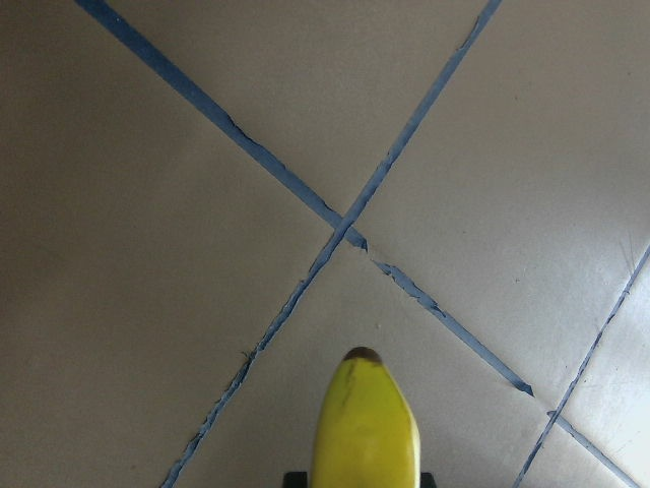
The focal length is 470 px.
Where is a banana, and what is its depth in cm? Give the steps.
Location: (367, 444)
Endpoints: (319, 417), (413, 417)
Size in pixels = 413 - 319 = 94 px
Real size ≈ 3.1 cm
Distance = focal length * real size / size in pixels = 470 * 3.1 / 94 = 15.5 cm
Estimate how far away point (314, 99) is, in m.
0.305
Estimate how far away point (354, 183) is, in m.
0.336
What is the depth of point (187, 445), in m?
0.313
